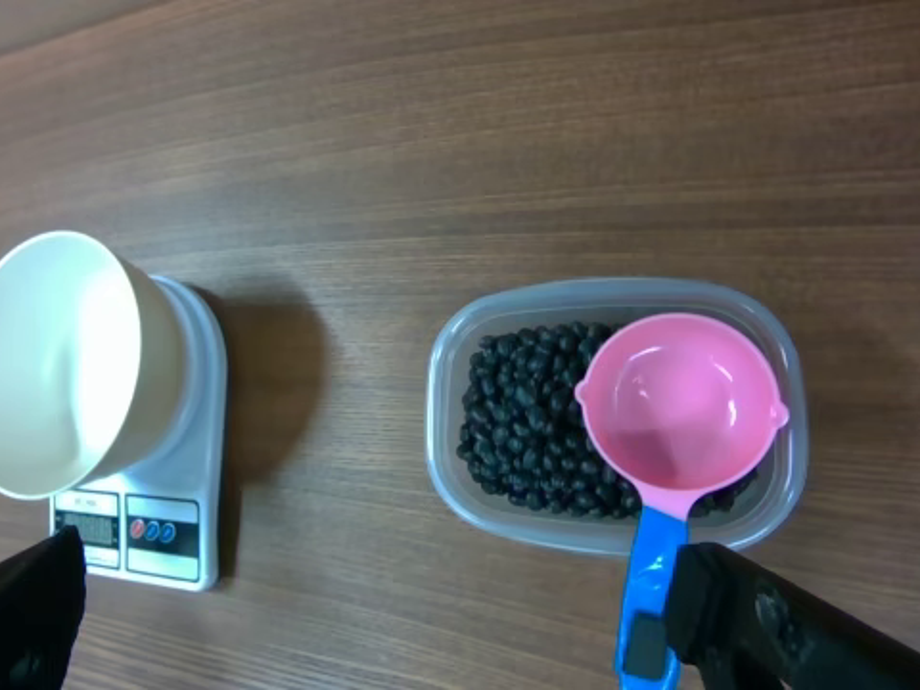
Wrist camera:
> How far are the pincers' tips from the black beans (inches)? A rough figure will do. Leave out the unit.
9
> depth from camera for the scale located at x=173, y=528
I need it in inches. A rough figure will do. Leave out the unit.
17
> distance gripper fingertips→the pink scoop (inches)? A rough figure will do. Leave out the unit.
8
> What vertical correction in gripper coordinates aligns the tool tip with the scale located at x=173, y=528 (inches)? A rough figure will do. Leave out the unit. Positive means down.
9
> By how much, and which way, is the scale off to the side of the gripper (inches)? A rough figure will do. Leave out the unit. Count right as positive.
-6
